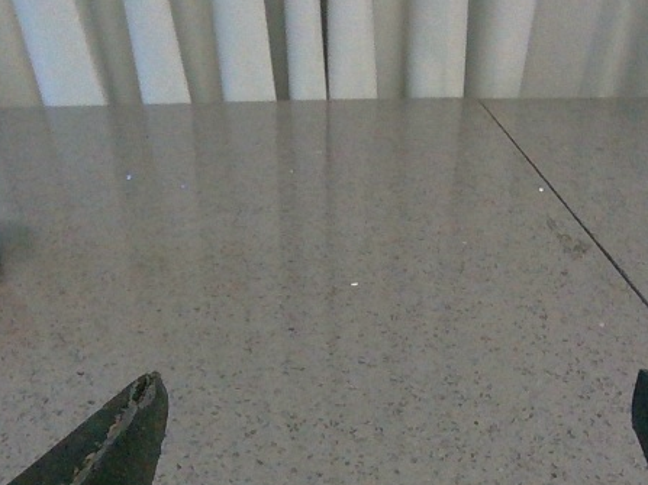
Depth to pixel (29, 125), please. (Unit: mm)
684 millimeters
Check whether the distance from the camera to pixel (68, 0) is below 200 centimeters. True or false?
True
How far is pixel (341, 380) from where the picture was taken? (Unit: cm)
28.7 centimeters
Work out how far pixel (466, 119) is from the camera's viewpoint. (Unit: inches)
25.9 inches
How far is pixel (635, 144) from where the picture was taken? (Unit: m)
0.576 meters
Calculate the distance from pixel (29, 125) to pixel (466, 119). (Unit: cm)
50.8 centimeters
